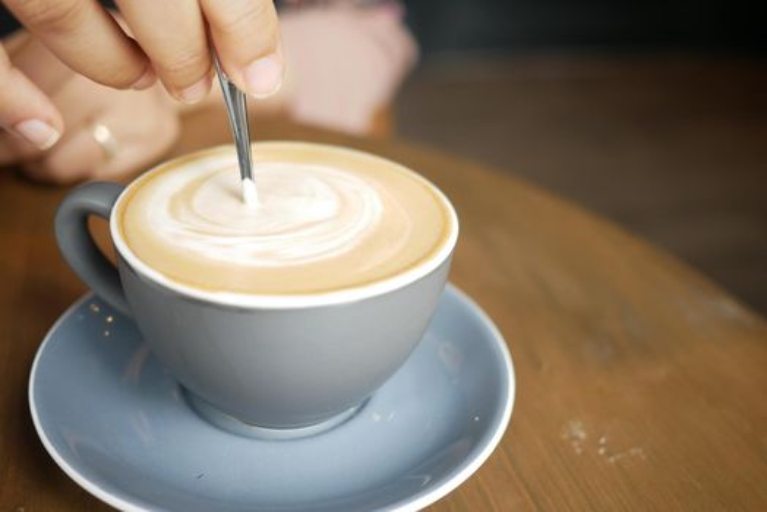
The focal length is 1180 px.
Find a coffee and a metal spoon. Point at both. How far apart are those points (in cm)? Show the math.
Coffee: at (287, 220), depth ~ 37.2 cm
Metal spoon: at (239, 132), depth ~ 37.6 cm
Gap across the image ~ 3.2 cm
Depth gap = 37.6 - 37.2 = 0.4 cm
Total distance = sqrt(gap across the image**2 + depth gap**2) = sqrt(3.2**2 + 0.4**2) = 3.2 cm
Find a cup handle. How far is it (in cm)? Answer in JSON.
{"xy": [85, 243], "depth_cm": 39.5}
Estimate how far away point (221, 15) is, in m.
0.36
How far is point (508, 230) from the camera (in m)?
0.51
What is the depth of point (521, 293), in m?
0.47
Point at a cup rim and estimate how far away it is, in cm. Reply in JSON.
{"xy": [289, 299], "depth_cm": 33.1}
